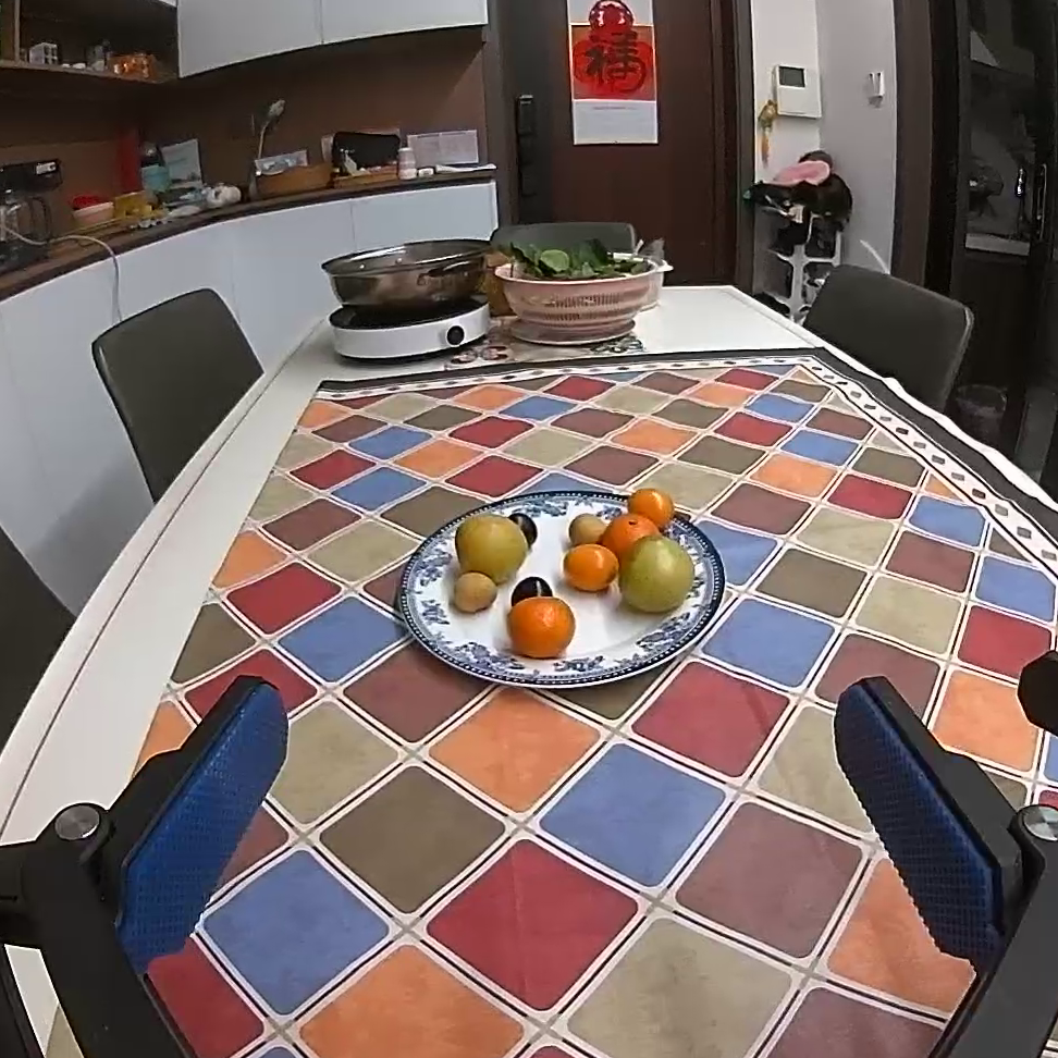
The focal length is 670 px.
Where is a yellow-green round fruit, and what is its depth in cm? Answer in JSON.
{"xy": [492, 545], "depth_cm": 43.9}
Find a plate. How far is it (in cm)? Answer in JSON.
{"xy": [613, 644], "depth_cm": 39.6}
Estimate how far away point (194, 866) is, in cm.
7.2
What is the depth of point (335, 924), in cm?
23.8
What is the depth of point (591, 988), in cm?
21.4
